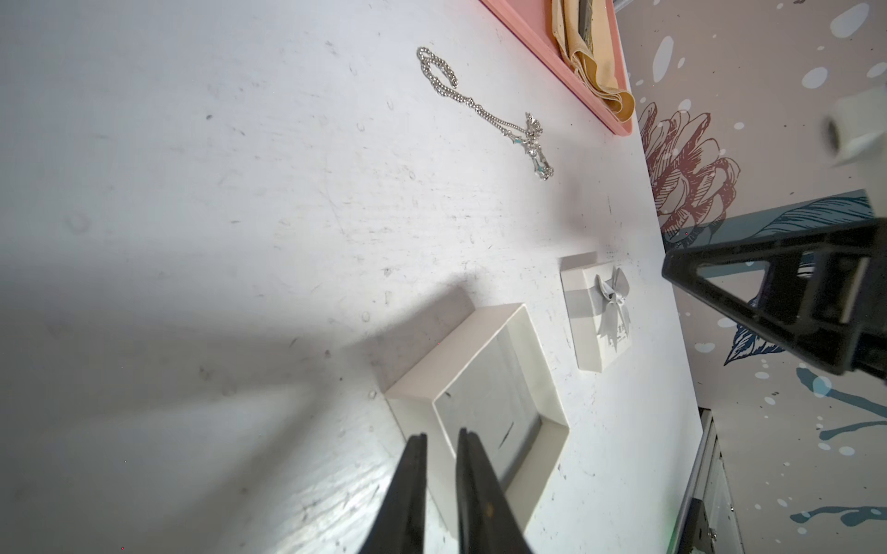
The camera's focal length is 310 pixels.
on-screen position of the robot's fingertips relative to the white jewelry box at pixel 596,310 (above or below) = below
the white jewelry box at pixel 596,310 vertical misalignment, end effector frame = down 4.4 cm
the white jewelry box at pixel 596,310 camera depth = 23.7 cm
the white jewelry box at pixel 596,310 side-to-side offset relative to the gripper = right 11.7 cm
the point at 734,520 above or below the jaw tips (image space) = below
